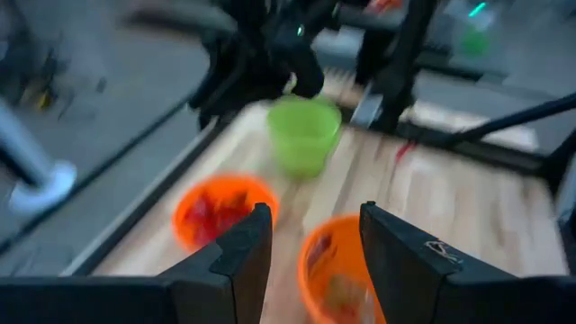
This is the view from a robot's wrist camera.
The distance from the fingertips to the orange bucket @ <330, 259> is 0.351m.
